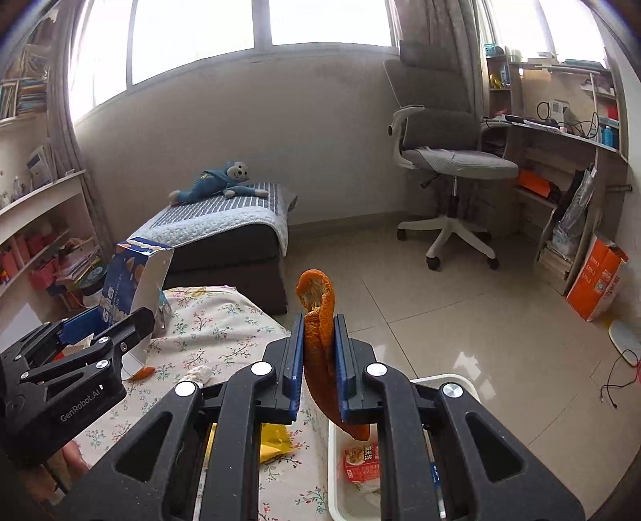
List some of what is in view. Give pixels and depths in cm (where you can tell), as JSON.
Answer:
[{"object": "peel scrap", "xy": [142, 373]}, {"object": "white bin", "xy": [440, 378], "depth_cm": 31.1}, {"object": "office chair", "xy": [448, 160], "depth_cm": 74.4}, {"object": "crumpled tissue", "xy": [198, 375], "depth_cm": 32.9}, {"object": "red packet", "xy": [362, 461], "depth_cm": 32.8}, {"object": "ottoman", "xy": [224, 249], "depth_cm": 67.8}]

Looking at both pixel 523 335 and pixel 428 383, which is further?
pixel 523 335

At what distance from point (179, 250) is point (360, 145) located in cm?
101.6

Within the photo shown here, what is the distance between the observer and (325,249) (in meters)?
1.256

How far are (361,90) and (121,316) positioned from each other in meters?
1.349

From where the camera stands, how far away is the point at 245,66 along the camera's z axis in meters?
0.890

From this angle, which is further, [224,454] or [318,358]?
[318,358]

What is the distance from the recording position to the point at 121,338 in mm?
100

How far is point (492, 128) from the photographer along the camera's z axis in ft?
3.092

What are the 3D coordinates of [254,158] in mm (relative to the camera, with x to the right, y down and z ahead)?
(-330, -516, 1137)

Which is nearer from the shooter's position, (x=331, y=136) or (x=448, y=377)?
(x=448, y=377)

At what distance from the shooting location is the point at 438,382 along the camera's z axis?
12.20 inches

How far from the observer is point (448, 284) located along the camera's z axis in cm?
90.5

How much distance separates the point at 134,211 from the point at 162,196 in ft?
0.708

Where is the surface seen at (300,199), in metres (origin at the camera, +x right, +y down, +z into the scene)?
(-0.110, -0.332, 1.289)

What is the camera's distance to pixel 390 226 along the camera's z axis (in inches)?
55.99

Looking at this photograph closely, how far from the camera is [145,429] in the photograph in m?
0.044

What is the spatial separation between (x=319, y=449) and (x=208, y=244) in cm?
59.3
